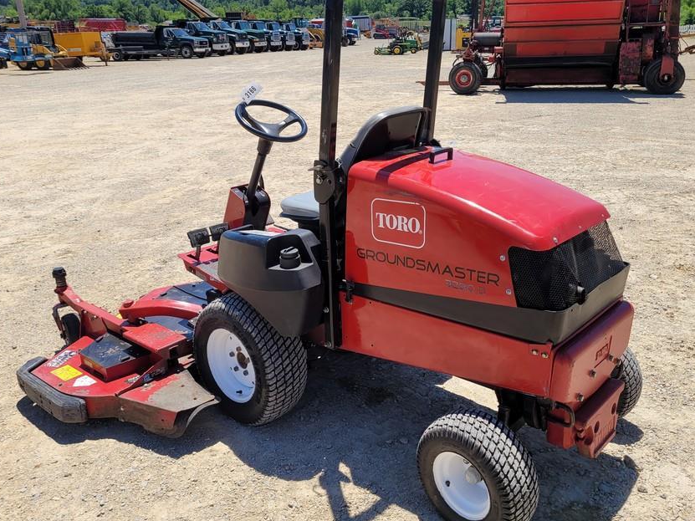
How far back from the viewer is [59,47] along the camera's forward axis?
87.0 feet

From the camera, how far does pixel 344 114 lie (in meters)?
12.2

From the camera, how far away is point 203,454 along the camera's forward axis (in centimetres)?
303

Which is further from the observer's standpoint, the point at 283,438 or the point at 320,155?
the point at 283,438

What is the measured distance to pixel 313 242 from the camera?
287 cm

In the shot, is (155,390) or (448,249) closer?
(448,249)

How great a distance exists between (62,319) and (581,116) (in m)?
10.3

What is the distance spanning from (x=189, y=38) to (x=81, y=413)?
3051cm

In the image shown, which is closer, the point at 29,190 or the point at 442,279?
the point at 442,279

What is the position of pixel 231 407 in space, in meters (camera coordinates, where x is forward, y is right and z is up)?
(3.23, -0.60, -0.76)

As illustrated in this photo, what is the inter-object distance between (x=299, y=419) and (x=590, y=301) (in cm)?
164

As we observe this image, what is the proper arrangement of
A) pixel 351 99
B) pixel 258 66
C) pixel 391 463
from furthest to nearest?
pixel 258 66, pixel 351 99, pixel 391 463

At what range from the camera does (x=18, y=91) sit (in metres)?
17.6

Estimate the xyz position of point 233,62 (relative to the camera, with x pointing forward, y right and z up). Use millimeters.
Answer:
(26871, -5017, 8771)

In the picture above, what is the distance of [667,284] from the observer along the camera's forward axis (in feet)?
14.9

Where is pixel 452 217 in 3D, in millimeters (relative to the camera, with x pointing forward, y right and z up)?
(2333, 408, 169)

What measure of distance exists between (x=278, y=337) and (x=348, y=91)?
1368 centimetres

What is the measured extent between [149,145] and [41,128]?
304 cm

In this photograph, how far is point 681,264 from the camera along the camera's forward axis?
191 inches

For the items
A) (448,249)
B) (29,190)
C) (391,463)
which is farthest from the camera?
(29,190)

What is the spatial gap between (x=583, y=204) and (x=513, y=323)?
0.60m

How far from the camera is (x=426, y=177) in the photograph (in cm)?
249

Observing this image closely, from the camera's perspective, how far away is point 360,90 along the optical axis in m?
15.9
